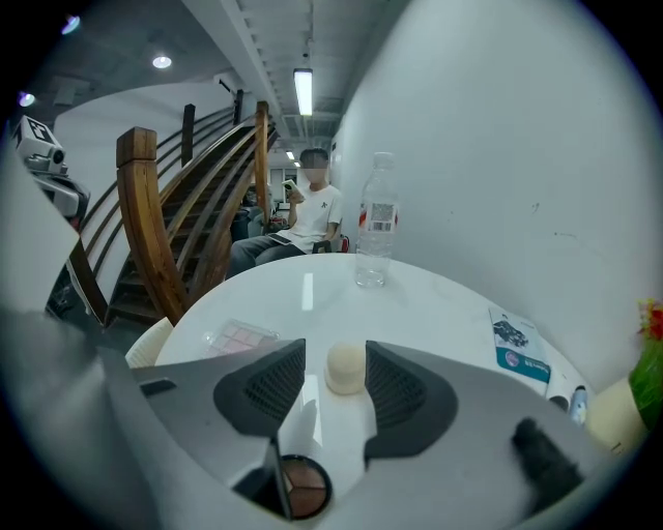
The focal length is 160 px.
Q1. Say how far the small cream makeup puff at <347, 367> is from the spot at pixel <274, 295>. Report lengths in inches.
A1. 7.5

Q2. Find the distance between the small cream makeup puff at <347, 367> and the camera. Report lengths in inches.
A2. 4.3

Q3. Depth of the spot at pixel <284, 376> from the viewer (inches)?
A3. 3.2

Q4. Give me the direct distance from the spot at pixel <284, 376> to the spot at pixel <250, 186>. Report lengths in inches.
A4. 111.8

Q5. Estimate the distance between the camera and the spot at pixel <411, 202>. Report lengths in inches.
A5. 24.1

